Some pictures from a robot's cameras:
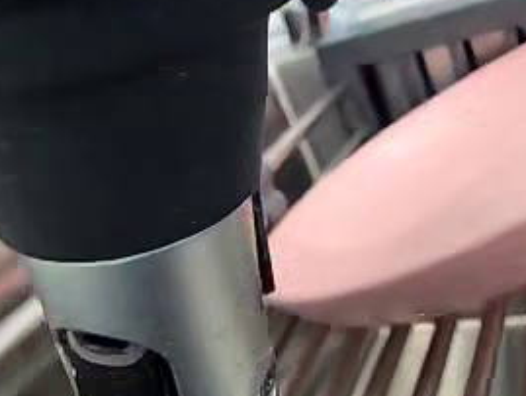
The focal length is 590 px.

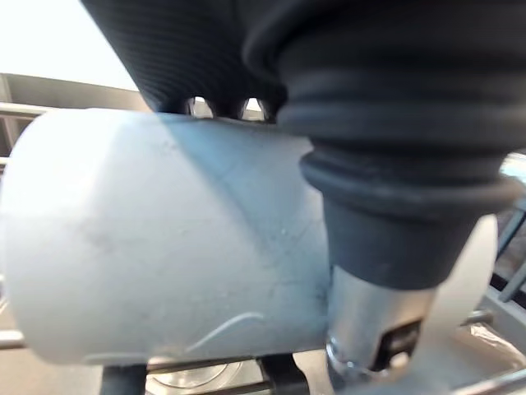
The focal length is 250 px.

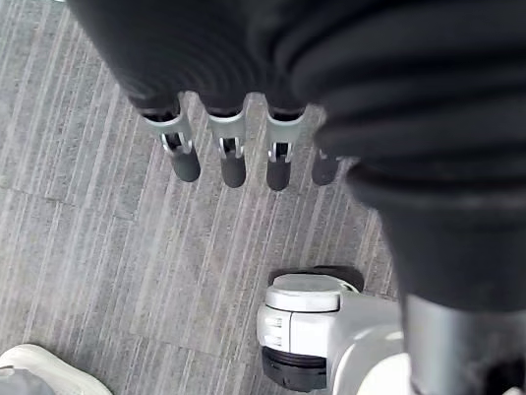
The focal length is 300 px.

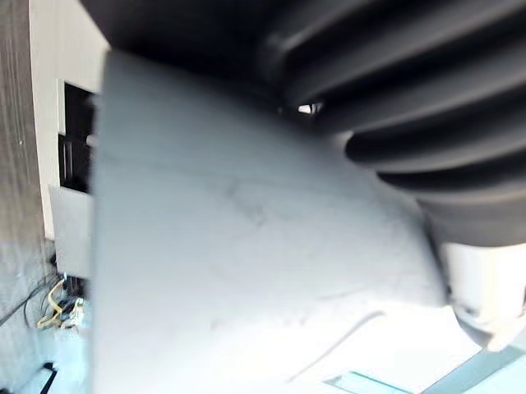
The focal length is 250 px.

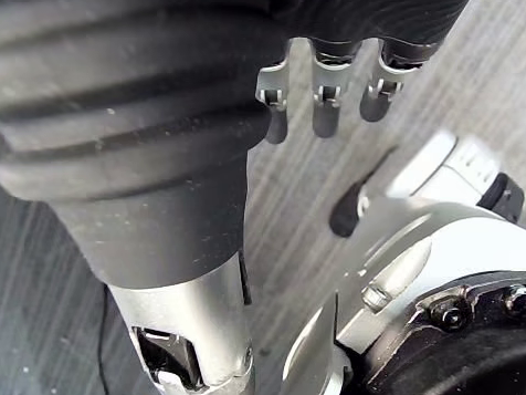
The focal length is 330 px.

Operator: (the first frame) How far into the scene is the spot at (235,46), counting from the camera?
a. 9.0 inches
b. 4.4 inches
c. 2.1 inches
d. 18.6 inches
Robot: c
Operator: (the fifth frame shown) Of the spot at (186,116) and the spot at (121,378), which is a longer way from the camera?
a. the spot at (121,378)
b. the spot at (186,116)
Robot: a
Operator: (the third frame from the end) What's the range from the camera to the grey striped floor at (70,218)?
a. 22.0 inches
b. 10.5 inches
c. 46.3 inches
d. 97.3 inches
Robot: a
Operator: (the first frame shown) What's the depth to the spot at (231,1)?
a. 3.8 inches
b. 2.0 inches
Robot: b
